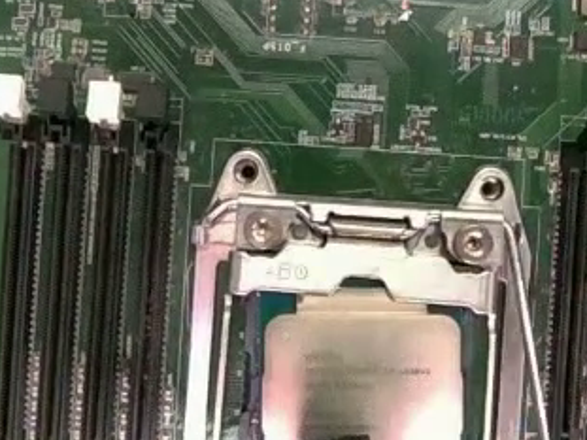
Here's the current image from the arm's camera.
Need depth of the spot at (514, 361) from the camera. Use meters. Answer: 0.170
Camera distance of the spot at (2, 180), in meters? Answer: 0.168
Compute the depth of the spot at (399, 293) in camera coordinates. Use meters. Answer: 0.165
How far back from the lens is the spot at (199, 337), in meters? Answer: 0.170
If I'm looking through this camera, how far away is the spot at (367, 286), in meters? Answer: 0.166
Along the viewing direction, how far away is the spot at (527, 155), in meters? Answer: 0.171
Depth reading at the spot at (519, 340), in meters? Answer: 0.170
